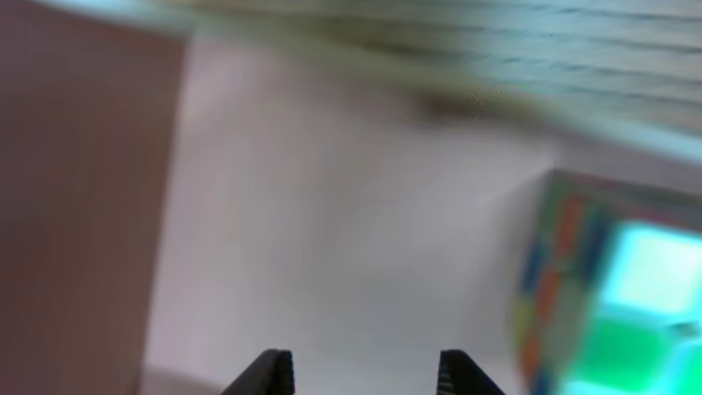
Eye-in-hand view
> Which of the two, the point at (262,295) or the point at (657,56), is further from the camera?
Farther: the point at (262,295)
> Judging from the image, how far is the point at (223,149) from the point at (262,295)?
About 2 inches apart.
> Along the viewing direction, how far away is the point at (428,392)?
The point at (428,392) sits about 7 inches away.
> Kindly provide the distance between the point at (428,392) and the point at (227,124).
Looks like 5 inches.
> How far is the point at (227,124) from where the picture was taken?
I'd estimate 6 inches.
